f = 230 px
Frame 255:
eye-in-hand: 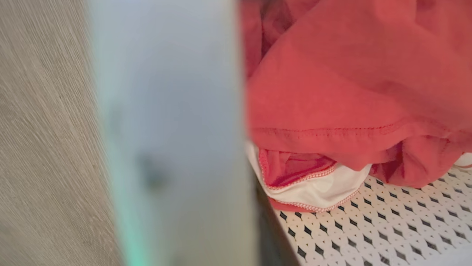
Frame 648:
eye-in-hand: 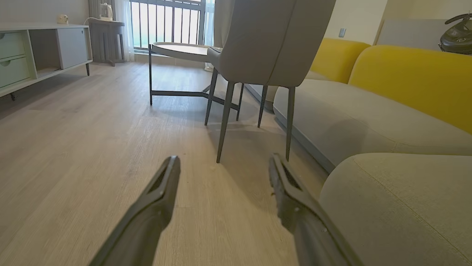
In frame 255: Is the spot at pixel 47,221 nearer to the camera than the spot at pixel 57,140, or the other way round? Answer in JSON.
{"result": "spot at pixel 57,140"}
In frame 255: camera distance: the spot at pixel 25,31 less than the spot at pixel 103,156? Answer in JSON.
{"result": true}
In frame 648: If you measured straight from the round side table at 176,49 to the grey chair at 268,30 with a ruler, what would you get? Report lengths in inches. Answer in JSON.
{"result_in": 30.5}
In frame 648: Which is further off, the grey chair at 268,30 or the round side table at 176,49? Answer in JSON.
{"result": "round side table"}
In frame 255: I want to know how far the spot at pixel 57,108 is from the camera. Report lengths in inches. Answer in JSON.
{"result_in": 11.5}
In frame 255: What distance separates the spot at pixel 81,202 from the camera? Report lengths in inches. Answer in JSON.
{"result_in": 14.0}
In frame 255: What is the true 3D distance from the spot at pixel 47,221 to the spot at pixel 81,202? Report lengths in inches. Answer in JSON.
{"result_in": 2.7}
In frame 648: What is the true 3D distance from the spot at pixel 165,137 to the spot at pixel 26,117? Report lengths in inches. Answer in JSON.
{"result_in": 35.7}
